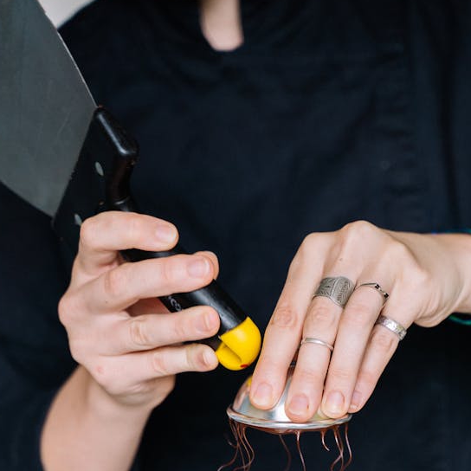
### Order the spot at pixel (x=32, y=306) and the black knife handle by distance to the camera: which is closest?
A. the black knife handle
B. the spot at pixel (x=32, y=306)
A.

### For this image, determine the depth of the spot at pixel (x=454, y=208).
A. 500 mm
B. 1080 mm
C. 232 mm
B.

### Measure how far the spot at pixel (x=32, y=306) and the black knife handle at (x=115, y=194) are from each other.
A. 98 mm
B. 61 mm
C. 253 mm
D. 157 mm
C.

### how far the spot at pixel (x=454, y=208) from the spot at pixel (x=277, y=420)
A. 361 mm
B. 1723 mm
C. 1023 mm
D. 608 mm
A.

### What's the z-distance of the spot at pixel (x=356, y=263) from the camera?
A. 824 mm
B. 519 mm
A.

